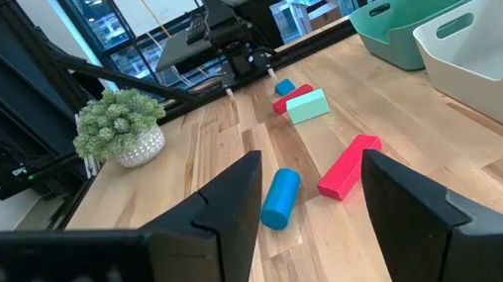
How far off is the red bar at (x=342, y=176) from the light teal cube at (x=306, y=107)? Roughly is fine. Somewhere around 7 in.
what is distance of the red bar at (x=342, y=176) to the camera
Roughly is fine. I'd estimate 13 in.
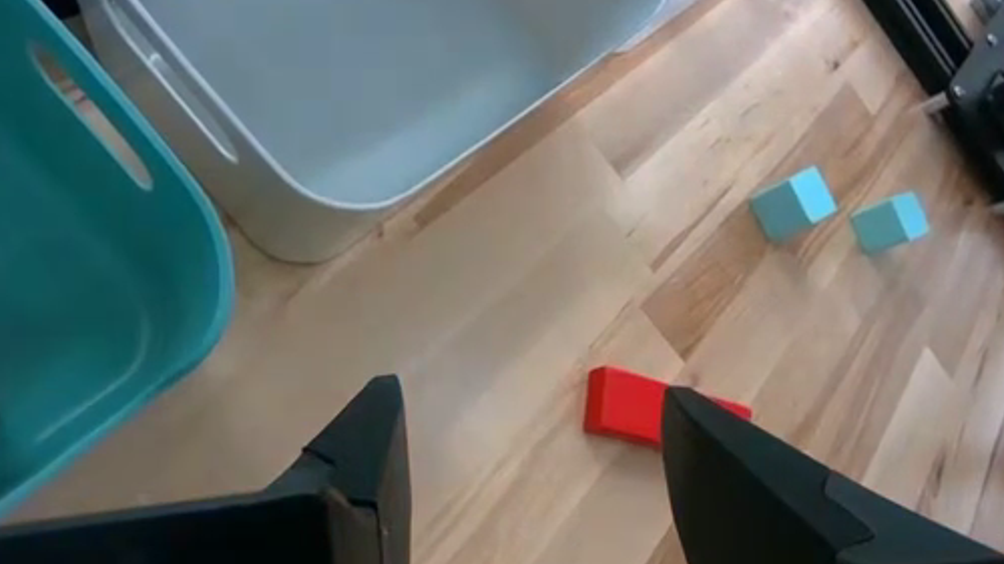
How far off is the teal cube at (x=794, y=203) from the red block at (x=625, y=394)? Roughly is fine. Somewhere around 6 in.
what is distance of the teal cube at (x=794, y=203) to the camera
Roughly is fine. I'd estimate 14 in.
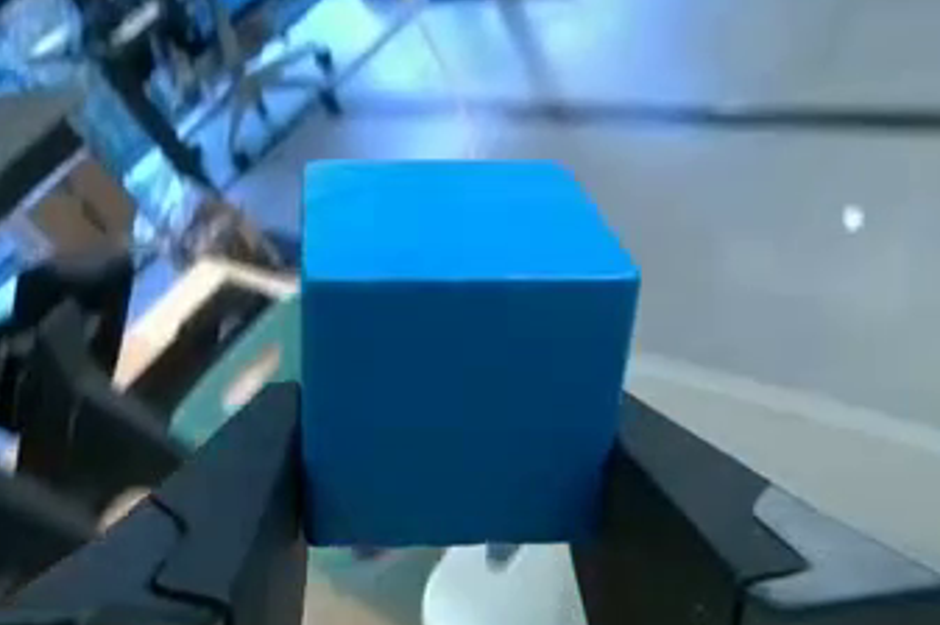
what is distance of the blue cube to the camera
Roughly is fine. I'd estimate 3 in.
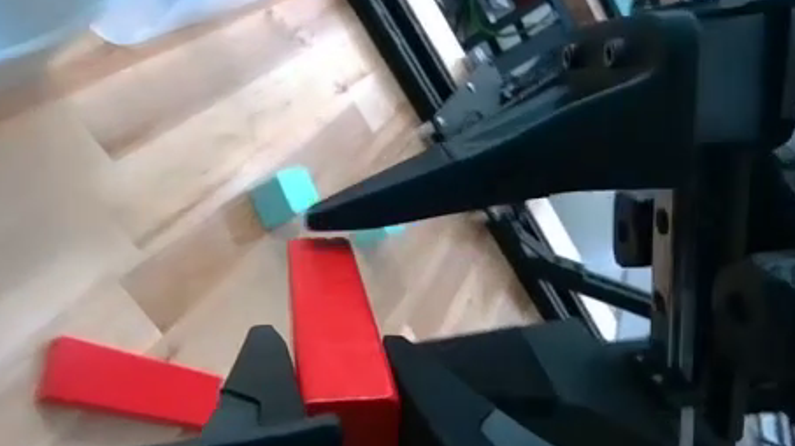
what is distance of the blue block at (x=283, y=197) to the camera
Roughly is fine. I'd estimate 14 in.
